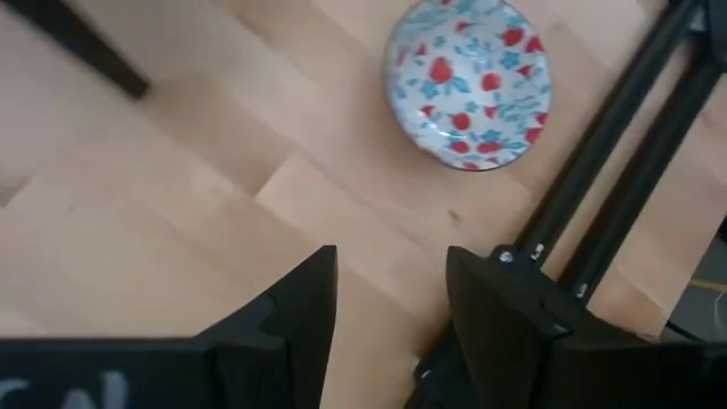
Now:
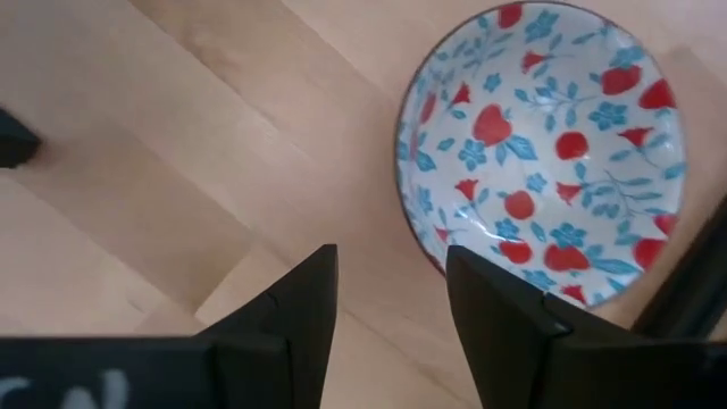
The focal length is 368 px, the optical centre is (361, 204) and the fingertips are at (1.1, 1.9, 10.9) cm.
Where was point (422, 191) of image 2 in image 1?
[400, 110]
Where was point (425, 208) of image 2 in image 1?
[403, 119]
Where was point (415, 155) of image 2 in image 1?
[394, 87]
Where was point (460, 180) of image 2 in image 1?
[423, 105]
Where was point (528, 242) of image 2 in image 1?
[467, 142]
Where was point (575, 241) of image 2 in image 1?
[494, 138]
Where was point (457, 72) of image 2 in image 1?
[417, 33]
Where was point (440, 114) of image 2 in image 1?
[408, 62]
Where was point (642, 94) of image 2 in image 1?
[526, 44]
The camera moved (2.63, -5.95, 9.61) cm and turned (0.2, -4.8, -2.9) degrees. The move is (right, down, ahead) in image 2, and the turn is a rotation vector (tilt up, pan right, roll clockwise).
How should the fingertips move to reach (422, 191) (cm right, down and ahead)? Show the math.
Same point in image 1: (400, 110)
Lens distortion: small
Corrected for the turn = (400, 110) rotated by (-0.2, 4.8, 2.9) degrees = (436, 113)
Shift in y = 113 - 191 = -78 px
Pixels from centre = 113 - 204 = -91 px
Depth = (focal length * move down - pixels from centre * move ahead) / shift = (368 * (-5.95) - (-91) * 9.61) / (-78) = (-2189.6 - (-874.51)) / (-78) = -1315.09 / (-78) = 16.9 cm
Right of the camera = (x - centre x) * depth / focal length = (422 - 361) * 16.9 / 368 = 2.8 cm
Down from the camera = (y - centre y) * depth / focal length = (191 - 204) * 16.9 / 368 = -0.6 cm
Offset = (right, down, depth) - fingertips = (2.8, -0.6, 16.9) - (1.1, 1.9, 10.9) = (1.7, -2.5, 6.0) cm
Between the fingers? no
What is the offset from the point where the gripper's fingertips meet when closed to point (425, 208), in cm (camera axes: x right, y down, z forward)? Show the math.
Same point in image 1: (403, 119)
Lens distortion: small
Corrected for the turn = (403, 119) rotated by (-0.2, 4.8, 2.9) degrees = (439, 122)
Shift in y = 122 - 208 = -86 px
Pixels from centre = 122 - 204 = -82 px
Depth = (focal length * move down - pixels from centre * move ahead) / shift = (368 * (-5.95) - (-82) * 9.61) / (-86) = (-2189.6 - (-788.02)) / (-86) = -1401.58 / (-86) = 16.3 cm
Right of the camera = (x - centre x) * depth / focal length = (425 - 361) * 16.3 / 368 = 2.8 cm
Down from the camera = (y - centre y) * depth / focal length = (208 - 204) * 16.3 / 368 = 0.2 cm
Offset = (right, down, depth) - fingertips = (2.8, 0.2, 16.3) - (1.1, 1.9, 10.9) = (1.7, -1.7, 5.4) cm
Between the fingers? no
